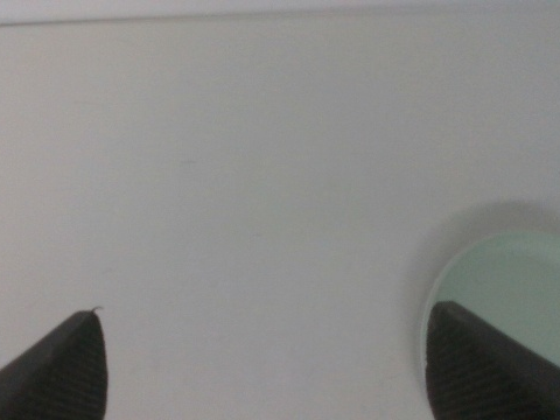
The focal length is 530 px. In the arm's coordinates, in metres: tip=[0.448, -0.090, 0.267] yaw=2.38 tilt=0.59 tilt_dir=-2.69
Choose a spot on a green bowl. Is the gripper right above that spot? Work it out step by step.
Green bowl: pixel (523, 309)
Going straight down, the gripper lands at: (174, 323)
Offset right in the image ≈ 0.270 m
Offset up in the image ≈ 0.001 m
Image right, in the arm's axes = (cos(yaw), sin(yaw)) = (cos(2.38), sin(2.38)) = (-0.724, 0.690)
Image up, in the arm's axes = (-sin(yaw), cos(yaw)) = (-0.690, -0.724)
Move = offset right · image right + offset up · image up = 0.270 · (-0.724, 0.690) + 0.001 · (-0.690, -0.724) = (-0.196, 0.186) m
New position = tip + move = (0.448, -0.090) + (-0.196, 0.186) = (0.252, 0.096) m
Length of the move = √((-0.196)² + 0.186²) = 0.270 m
Lined up (within 0.02 m)? 0.270 ≥ 0.02, so no
